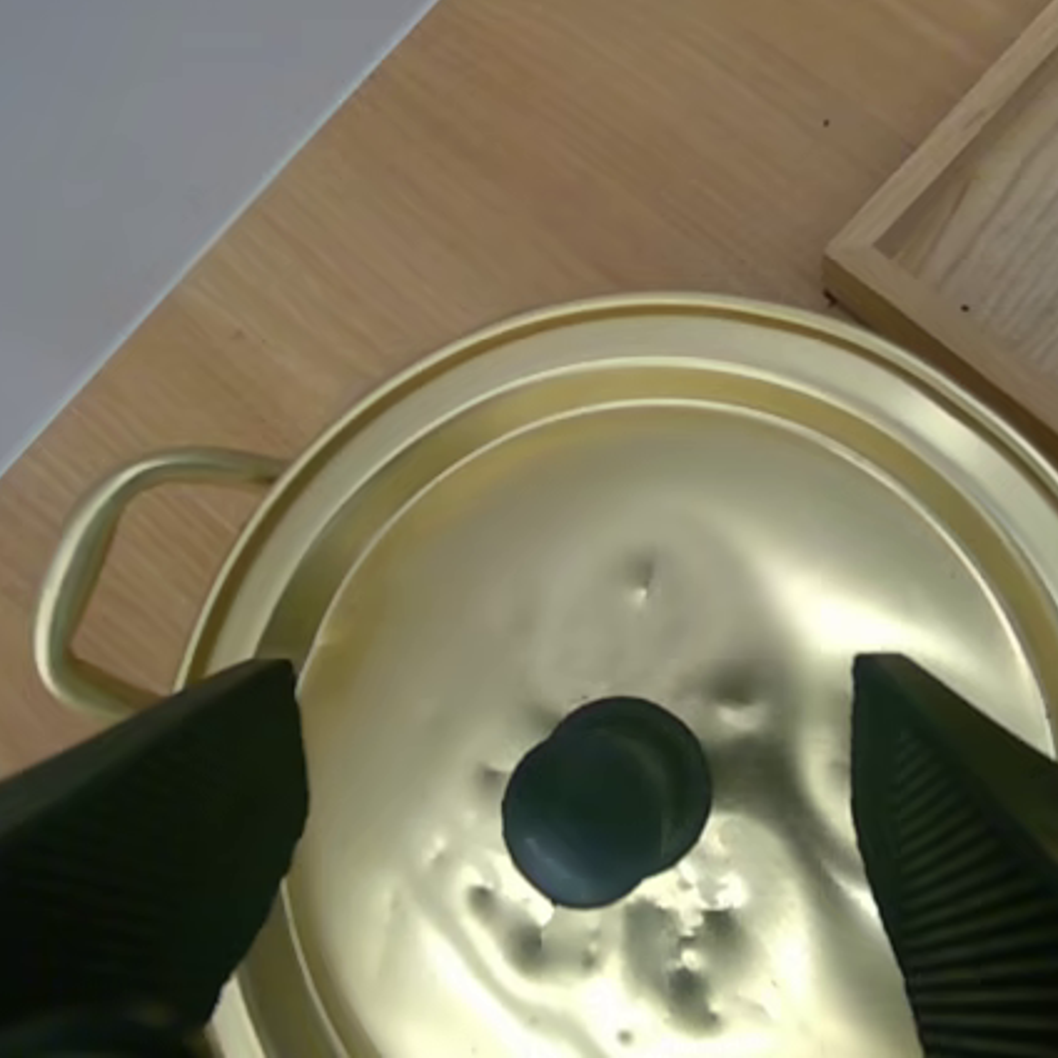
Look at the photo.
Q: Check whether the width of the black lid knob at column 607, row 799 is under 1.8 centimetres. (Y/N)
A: N
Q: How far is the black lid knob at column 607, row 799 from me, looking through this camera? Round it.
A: 13 centimetres
